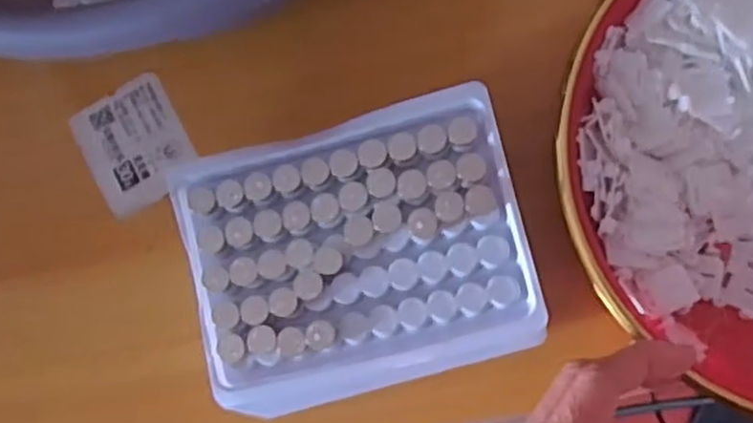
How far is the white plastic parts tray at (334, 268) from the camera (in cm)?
30.0
